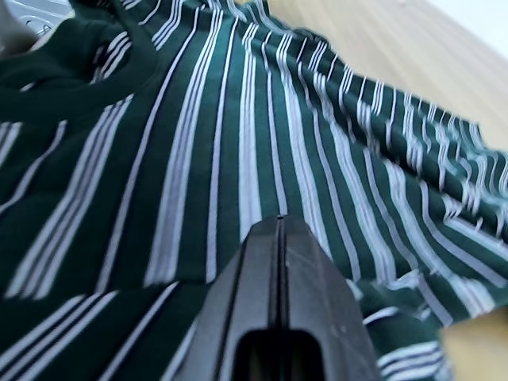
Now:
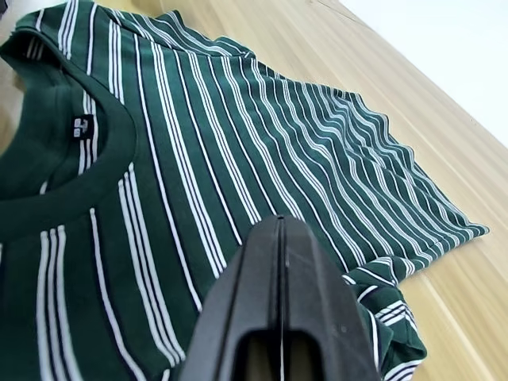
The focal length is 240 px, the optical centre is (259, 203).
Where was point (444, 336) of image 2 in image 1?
out of view
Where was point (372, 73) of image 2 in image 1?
[478, 81]
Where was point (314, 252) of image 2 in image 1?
on the gripper
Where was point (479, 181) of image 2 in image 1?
out of view
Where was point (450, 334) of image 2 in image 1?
out of view
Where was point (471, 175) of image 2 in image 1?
out of view
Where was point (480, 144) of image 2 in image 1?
out of view
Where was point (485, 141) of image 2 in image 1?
out of view
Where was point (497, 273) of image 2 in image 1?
out of view
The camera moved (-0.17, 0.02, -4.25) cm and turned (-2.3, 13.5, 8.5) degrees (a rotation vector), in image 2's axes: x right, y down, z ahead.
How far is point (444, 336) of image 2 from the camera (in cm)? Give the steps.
Match in image 1: out of view, so can't triangulate
Estimated depth ≈ 20.0 cm
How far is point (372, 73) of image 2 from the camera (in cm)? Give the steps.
Match in image 1: (478, 81)
Lens distortion: small
Without the rotation = (478, 81) rotated by (2.3, -13.5, -8.5) degrees = (378, 65)
Parallax in y = 65 - 73 = -8 px, too small to triangulate
Estimated depth ≈ 55.7 cm
